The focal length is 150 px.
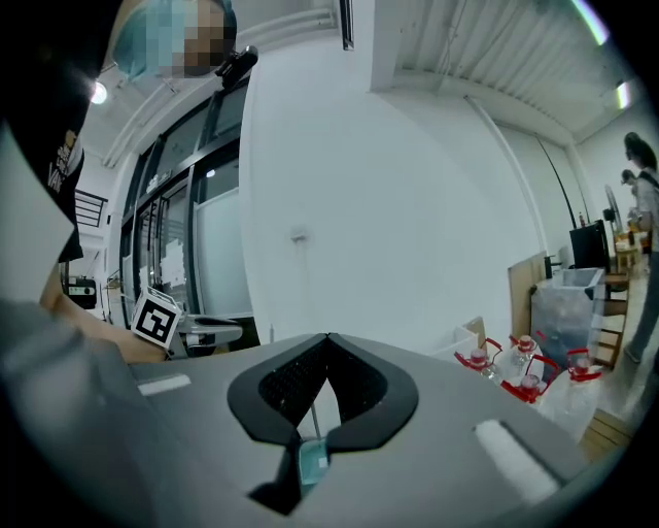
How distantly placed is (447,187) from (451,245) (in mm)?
383

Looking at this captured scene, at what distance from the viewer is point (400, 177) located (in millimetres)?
838

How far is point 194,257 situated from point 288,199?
1.300 m

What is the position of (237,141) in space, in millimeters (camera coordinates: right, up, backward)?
(-1008, 1281, -1317)

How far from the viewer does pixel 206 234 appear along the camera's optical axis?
1.387m

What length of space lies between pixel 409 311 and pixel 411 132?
1.205 m

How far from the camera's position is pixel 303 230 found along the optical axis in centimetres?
88.3

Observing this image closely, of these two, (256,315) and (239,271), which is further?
(239,271)

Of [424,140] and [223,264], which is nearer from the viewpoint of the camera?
[424,140]

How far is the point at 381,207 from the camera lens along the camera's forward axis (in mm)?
837

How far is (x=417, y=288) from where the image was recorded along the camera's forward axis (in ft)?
2.544

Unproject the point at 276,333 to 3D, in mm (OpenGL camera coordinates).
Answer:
(-314, -444, -845)

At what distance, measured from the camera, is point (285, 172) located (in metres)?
0.928

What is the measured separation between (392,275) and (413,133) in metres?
1.021

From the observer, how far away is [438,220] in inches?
31.15

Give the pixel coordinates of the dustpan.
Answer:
(308, 459)

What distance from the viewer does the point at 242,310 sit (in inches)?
49.47

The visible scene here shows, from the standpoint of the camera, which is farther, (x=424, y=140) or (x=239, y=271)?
(x=239, y=271)
